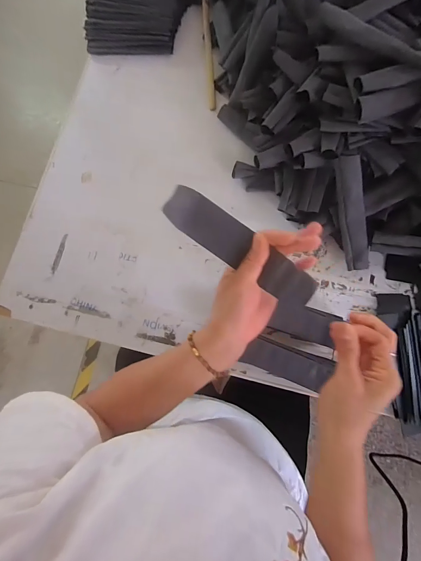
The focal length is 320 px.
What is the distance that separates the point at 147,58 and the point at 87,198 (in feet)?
1.15

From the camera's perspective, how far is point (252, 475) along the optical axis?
0.32 m

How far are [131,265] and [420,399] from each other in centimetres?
54.3

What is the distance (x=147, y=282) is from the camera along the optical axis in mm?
592

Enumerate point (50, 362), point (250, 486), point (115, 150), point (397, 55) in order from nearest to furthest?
point (250, 486) < point (397, 55) < point (115, 150) < point (50, 362)

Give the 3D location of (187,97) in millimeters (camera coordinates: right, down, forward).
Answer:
(-48, -382, 659)

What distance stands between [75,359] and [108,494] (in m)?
1.23

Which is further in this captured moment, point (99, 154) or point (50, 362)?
point (50, 362)

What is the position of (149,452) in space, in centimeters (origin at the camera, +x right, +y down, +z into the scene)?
(-5.6, 15.8, 29.0)

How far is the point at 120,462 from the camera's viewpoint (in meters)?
0.27

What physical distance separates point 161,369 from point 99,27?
0.74 meters

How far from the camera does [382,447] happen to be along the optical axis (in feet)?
3.93

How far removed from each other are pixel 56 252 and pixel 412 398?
67.7 centimetres

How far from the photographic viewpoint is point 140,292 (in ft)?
1.93

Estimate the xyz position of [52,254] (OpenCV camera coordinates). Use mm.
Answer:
(-305, -50, 609)

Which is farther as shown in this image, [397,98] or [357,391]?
[397,98]

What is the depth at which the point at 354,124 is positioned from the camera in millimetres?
488

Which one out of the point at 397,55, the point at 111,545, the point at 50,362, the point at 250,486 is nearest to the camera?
the point at 111,545

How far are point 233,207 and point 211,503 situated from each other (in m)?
0.49

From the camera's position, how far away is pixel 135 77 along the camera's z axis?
0.67 metres

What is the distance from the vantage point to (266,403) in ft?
1.89

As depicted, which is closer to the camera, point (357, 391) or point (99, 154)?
point (357, 391)

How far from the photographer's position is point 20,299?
1.959ft
